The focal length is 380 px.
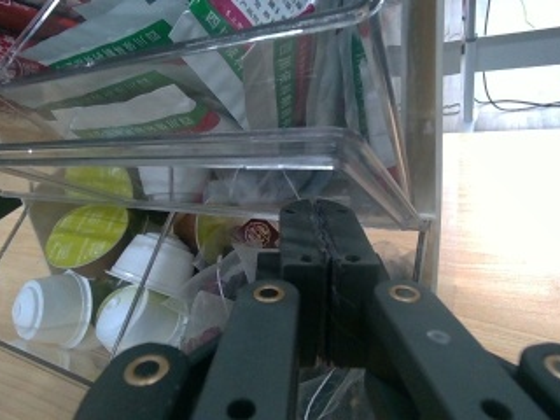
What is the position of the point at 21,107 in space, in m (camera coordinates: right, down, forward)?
(-0.091, -0.036, 0.133)

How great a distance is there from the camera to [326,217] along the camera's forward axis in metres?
0.107

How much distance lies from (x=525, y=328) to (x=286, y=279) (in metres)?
0.214

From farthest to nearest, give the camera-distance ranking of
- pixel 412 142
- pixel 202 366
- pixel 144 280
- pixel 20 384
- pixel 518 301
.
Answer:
pixel 20 384 > pixel 518 301 > pixel 144 280 > pixel 412 142 > pixel 202 366

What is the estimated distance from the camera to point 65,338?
24.4 cm

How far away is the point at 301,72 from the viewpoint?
4.21 inches

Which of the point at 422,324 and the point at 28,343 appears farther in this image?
the point at 28,343

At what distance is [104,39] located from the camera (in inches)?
4.85

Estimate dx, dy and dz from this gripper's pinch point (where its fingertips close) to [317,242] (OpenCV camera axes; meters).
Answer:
(0.000, 0.001, -0.023)

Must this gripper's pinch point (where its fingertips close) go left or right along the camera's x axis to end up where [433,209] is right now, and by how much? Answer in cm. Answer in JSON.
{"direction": "right", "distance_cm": 4.0}

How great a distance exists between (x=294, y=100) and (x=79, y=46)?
76 millimetres

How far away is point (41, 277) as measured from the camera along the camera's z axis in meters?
0.250

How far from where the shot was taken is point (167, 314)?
215 millimetres

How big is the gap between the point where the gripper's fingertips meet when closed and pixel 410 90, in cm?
5.4

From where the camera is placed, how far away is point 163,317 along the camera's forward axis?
214mm

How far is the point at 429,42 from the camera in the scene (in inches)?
4.48

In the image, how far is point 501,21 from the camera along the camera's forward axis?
1.940 meters

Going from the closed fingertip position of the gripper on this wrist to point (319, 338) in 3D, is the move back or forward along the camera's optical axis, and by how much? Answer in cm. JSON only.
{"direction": "back", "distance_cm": 2.9}

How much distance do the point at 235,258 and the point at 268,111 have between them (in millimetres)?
115

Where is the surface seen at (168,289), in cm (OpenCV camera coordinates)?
(-6.1, 4.4, 21.0)

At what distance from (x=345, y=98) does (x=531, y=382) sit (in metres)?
0.090

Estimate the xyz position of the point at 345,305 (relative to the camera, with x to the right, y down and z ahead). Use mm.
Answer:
(14, 20, 80)

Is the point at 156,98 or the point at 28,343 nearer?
the point at 156,98

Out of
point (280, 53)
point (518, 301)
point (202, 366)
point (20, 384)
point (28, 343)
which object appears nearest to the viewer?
point (202, 366)

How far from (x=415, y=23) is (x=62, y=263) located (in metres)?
0.218

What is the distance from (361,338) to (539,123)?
199.9cm
